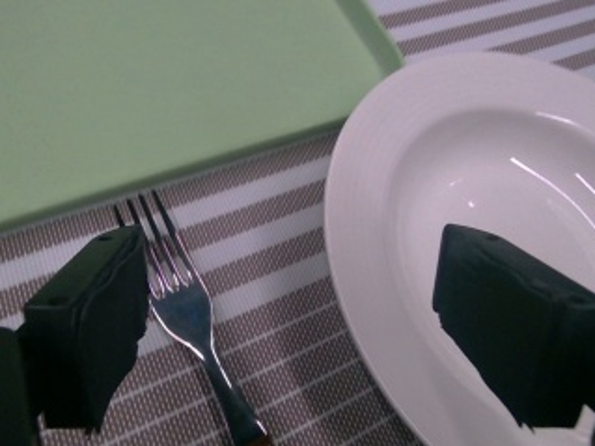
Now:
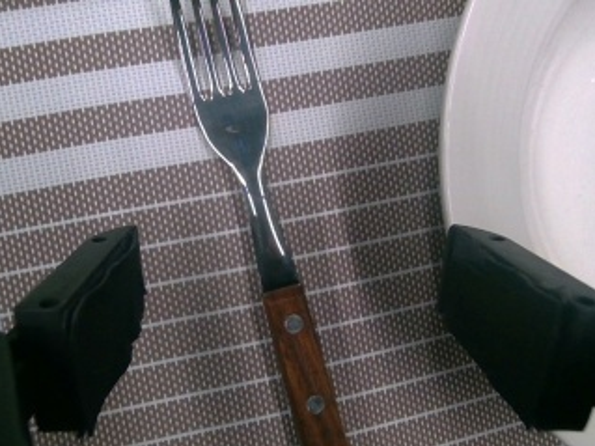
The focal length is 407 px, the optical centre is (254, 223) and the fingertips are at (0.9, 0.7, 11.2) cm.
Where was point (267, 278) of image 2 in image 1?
[238, 437]
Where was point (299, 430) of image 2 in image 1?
out of view
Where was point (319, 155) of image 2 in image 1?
[257, 320]
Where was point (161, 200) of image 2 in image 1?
[134, 388]
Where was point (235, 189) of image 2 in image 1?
[196, 364]
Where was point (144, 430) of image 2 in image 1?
out of view
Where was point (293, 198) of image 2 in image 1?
[244, 360]
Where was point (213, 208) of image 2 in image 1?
[180, 384]
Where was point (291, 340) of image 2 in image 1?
out of view
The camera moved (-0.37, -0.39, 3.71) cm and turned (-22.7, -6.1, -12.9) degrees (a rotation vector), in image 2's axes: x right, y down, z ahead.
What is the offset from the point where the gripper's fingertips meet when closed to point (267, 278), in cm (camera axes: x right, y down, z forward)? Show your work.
Match in image 1: (238, 437)
Lens distortion: small
With the camera's turn undone = (238, 437) rotated by (22.7, 6.1, 12.9) degrees = (256, 256)
Disparity in y = 256 - 278 = -22 px
Pixels from centre = 256 - 223 = 33 px
Depth = (focal length * move down - pixels from centre * move ahead) / disparity = (407 * (-0.39) - 33 * 3.71) / (-22) = (-158.73 - 122.43) / (-22) = -281.16 / (-22) = 12.8 cm
Right of the camera = (x - centre x) * depth / focal length = (267 - 254) * 12.8 / 407 = 0.4 cm
Down from the camera = (y - centre y) * depth / focal length = (278 - 223) * 12.8 / 407 = 1.7 cm
From the fingertips = (right, down, depth) - fingertips = (0.4, 1.7, 12.8) - (0.9, 0.7, 11.2) = (-0.5, 1.0, 1.6) cm
Between the fingers? maybe
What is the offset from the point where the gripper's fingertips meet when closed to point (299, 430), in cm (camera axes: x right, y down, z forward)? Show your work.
Match in image 1: out of view, so can't triangulate
Estimated depth ~ 12.6 cm
Right of the camera = (x - centre x) * depth / focal length = (299 - 254) * 12.6 / 407 = 1.4 cm
Down from the camera = (y - centre y) * depth / focal length = (430 - 223) * 12.6 / 407 = 6.4 cm
From the fingertips = (right, down, depth) - fingertips = (1.4, 6.4, 12.6) - (0.9, 0.7, 11.2) = (0.5, 5.7, 1.4) cm
Between the fingers? no
